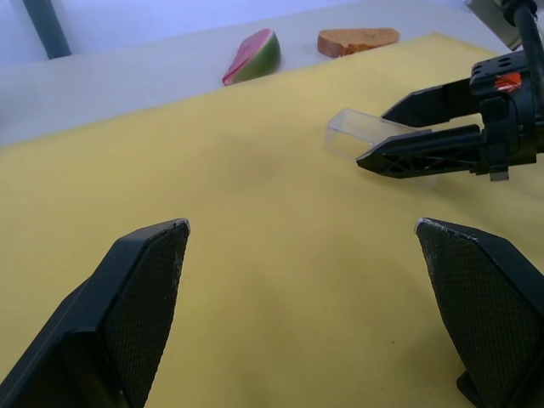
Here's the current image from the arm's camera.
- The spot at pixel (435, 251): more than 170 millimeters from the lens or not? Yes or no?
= No.
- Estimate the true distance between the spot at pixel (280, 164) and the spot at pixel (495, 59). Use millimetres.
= 153
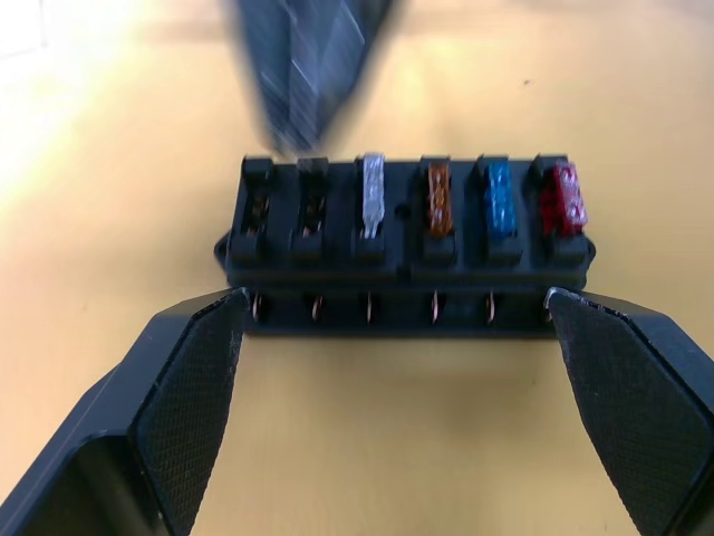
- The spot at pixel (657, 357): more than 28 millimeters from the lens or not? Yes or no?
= Yes.
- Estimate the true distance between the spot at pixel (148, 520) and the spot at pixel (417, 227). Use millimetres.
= 85
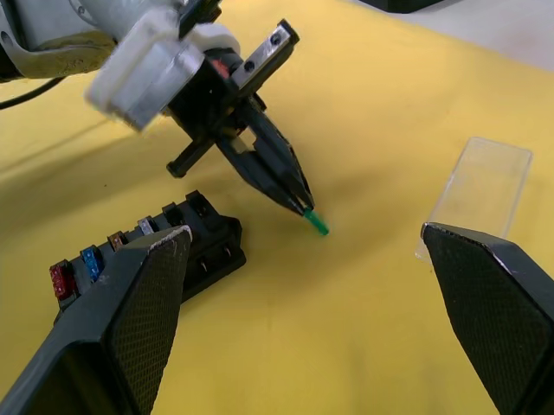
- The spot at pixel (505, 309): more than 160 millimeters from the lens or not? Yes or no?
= No.
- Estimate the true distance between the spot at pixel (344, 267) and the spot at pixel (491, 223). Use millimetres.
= 88
